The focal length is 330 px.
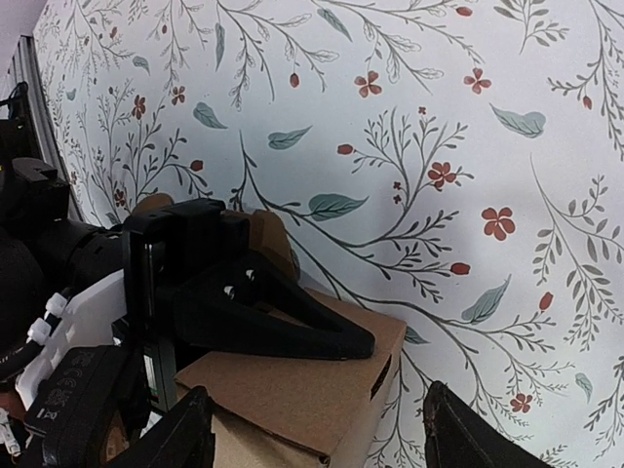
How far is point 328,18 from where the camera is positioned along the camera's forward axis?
6.20 inches

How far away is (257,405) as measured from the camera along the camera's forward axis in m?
0.097

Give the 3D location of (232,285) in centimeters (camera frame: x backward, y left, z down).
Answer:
(-13.5, 3.4, 2.2)

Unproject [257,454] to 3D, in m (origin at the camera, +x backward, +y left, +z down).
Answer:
(-0.089, 0.018, 0.072)

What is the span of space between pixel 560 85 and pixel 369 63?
0.098m

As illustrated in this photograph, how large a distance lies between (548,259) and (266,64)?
0.184 metres

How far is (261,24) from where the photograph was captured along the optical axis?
17.3 centimetres

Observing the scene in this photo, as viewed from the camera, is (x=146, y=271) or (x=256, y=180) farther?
(x=256, y=180)

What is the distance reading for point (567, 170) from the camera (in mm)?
123

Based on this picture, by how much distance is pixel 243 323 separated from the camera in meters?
0.117

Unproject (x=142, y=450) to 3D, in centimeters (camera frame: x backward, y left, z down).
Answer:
(-5.6, 3.8, 4.9)

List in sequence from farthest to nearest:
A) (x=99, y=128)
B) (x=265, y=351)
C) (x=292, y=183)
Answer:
(x=99, y=128) → (x=292, y=183) → (x=265, y=351)

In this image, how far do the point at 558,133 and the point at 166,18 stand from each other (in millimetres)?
269

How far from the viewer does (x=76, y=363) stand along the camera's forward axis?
0.239ft

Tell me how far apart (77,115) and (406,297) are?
1.115ft

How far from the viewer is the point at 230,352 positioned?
0.120m

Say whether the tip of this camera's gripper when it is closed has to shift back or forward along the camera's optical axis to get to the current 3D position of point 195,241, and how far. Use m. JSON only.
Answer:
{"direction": "forward", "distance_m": 0.042}

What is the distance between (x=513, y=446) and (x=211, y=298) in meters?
0.106

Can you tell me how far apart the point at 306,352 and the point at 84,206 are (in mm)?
280

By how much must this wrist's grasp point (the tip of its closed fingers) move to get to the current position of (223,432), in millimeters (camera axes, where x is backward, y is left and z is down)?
(-3, 32, 15)

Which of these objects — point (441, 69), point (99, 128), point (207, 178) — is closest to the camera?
point (441, 69)

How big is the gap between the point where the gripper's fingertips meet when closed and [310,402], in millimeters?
8

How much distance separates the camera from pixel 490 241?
0.144 metres

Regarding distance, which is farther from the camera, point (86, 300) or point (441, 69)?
point (441, 69)

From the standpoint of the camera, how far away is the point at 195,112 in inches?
7.92

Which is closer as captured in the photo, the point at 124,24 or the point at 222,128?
the point at 222,128

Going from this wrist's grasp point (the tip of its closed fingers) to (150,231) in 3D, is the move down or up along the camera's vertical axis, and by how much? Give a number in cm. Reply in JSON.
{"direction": "up", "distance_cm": 5.3}
